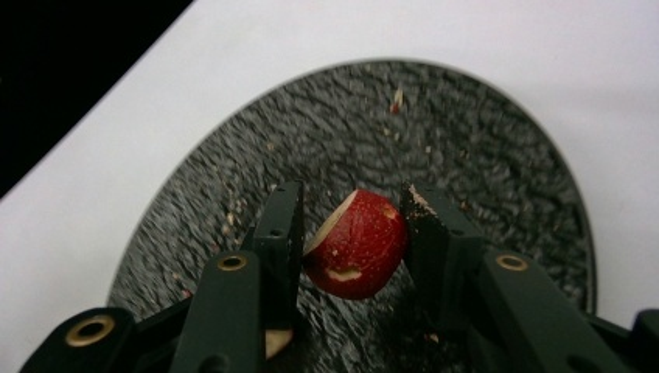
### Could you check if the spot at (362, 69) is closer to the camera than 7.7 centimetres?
No

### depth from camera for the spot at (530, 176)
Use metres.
The depth is 0.111 metres.

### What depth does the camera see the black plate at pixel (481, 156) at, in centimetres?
Around 12.6 centimetres.

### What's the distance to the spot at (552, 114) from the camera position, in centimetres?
I'd estimate 14.4 centimetres.

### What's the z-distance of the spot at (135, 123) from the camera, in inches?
It's 13.5 inches away.

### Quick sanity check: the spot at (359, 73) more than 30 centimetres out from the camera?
No

